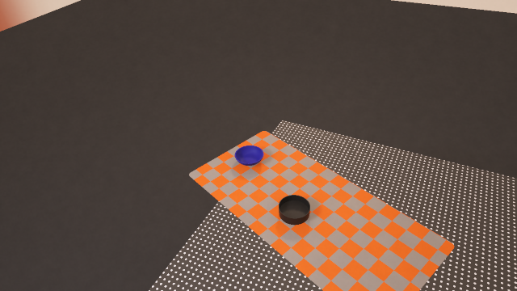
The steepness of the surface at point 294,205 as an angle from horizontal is 0 deg.
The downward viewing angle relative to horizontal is 38 deg.
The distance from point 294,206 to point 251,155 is 22.5 cm.
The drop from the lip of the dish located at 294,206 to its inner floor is 1.7 cm.
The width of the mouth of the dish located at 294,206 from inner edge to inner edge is 7.1 cm.
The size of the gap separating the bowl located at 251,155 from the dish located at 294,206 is 14.8 cm.
